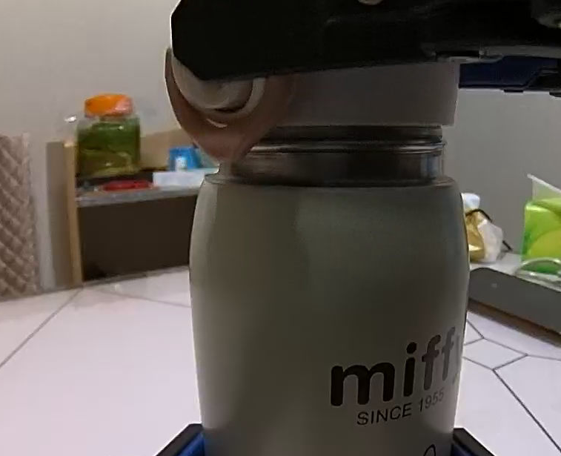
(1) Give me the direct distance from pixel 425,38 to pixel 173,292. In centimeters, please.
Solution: 51.9
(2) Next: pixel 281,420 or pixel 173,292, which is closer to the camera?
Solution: pixel 281,420
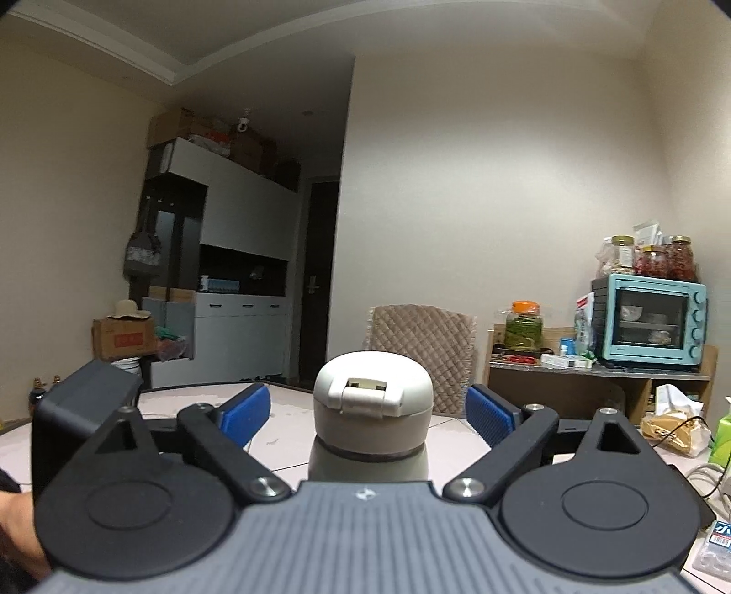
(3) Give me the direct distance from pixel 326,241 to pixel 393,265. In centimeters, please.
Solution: 195.5
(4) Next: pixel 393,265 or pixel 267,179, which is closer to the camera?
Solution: pixel 393,265
